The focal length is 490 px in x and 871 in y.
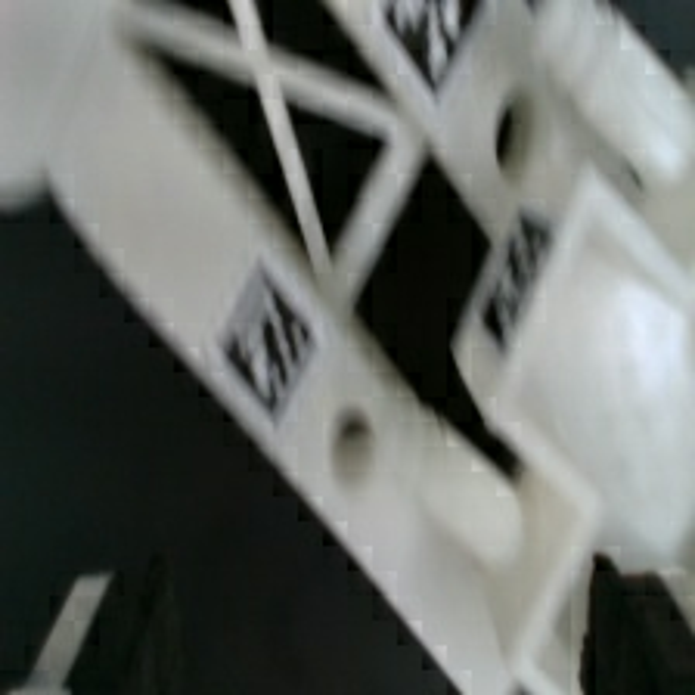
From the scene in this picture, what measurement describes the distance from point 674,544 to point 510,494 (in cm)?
5.8

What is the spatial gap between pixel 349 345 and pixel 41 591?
0.418ft

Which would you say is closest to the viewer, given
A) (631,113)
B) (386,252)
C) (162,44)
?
(631,113)

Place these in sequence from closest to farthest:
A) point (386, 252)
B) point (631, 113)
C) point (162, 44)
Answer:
point (631, 113) < point (162, 44) < point (386, 252)

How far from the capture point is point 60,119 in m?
0.126

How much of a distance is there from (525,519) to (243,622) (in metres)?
0.107

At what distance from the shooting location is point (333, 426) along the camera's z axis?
14.4 cm

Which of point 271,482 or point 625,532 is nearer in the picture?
point 625,532

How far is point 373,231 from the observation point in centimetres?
14.4

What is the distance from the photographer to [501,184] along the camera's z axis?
0.136m

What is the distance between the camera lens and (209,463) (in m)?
0.174

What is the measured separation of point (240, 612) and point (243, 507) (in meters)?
0.024

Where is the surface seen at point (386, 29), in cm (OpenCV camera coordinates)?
(0.9, -4.6, 12.9)

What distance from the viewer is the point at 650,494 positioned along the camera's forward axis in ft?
0.471

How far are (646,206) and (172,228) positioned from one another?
0.412ft

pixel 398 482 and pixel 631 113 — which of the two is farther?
pixel 398 482

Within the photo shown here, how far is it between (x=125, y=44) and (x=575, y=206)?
0.112 m

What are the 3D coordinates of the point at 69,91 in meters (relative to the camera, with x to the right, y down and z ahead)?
(-0.072, -0.036, 0.126)

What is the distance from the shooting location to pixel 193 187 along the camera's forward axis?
5.14 inches

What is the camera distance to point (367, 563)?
151mm

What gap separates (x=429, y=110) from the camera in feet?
0.435

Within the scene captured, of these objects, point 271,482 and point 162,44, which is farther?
point 271,482

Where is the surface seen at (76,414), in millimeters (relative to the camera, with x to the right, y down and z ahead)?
(-94, 14, 168)
